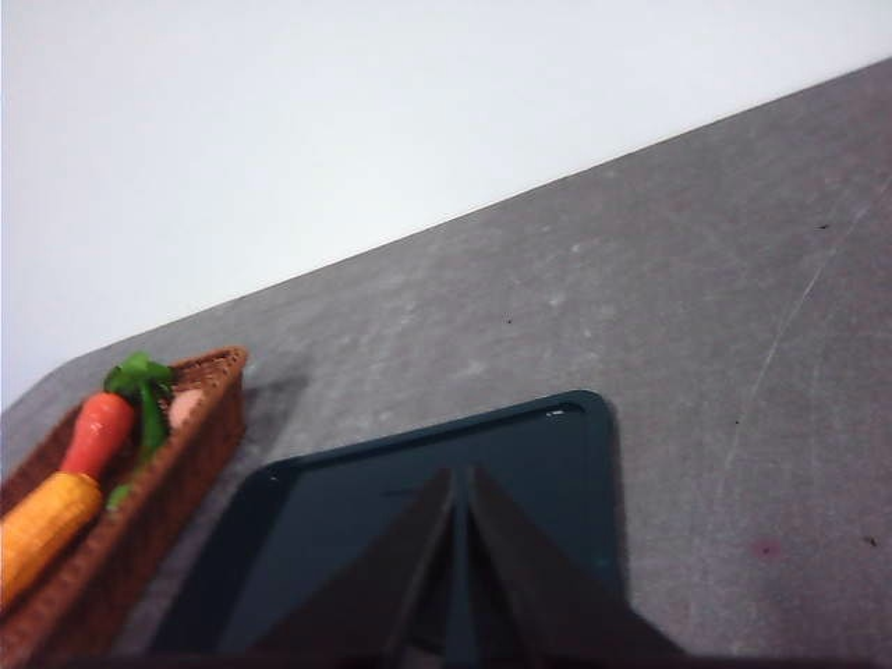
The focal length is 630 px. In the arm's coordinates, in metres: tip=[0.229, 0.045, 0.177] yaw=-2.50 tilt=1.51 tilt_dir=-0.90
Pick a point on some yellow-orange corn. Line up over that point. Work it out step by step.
Yellow-orange corn: pixel (45, 521)
Going straight down, the gripper lands: below the picture
Offset right in the picture: about -0.365 m
Offset up in the picture: about 0.249 m
Picture right, in the arm's axes = (cos(yaw), sin(yaw)) = (cos(-2.50), sin(-2.50)) = (-0.801, -0.598)
Picture up, in the arm's axes = (-sin(yaw), cos(yaw)) = (0.598, -0.801)
Move = offset right * picture right + offset up * picture up = -0.365 * (-0.801, -0.598) + 0.249 * (0.598, -0.801) = (0.441, 0.019) m
Goal = tip + move = (0.229, 0.045) + (0.441, 0.019) = (0.670, 0.064) m
Distance to move = sqrt(0.441^2 + 0.019^2) = 0.441 m
Lined up before the move (within 0.02 m)? 0.441 >= 0.02, so no
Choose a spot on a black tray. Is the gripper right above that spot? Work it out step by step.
Black tray: pixel (304, 514)
Going straight down, the gripper lands: below the picture
Offset right in the picture: about -0.175 m
Offset up in the picture: about 0.215 m
Picture right, in the arm's axes = (cos(yaw), sin(yaw)) = (cos(-2.50), sin(-2.50)) = (-0.801, -0.598)
Picture up, in the arm's axes = (-sin(yaw), cos(yaw)) = (0.598, -0.801)
Move = offset right * picture right + offset up * picture up = -0.175 * (-0.801, -0.598) + 0.215 * (0.598, -0.801) = (0.269, -0.068) m
Goal = tip + move = (0.229, 0.045) + (0.269, -0.068) = (0.498, -0.023) m
Distance to move = sqrt(0.269^2 + (-0.068)^2) = 0.277 m
Lined up (within 0.02 m)? 0.277 >= 0.02, so no
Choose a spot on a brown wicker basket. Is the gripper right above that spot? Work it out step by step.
Brown wicker basket: pixel (73, 613)
Going straight down, the gripper lands: below the picture
Offset right in the picture: about -0.280 m
Offset up in the picture: about 0.147 m
Picture right, in the arm's axes = (cos(yaw), sin(yaw)) = (cos(-2.50), sin(-2.50)) = (-0.801, -0.598)
Picture up, in the arm's axes = (-sin(yaw), cos(yaw)) = (0.598, -0.801)
Move = offset right * picture right + offset up * picture up = -0.280 * (-0.801, -0.598) + 0.147 * (0.598, -0.801) = (0.312, 0.050) m
Goal = tip + move = (0.229, 0.045) + (0.312, 0.050) = (0.541, 0.095) m
Distance to move = sqrt(0.312^2 + 0.050^2) = 0.316 m
Lined up (within 0.02 m)? 0.316 >= 0.02, so no
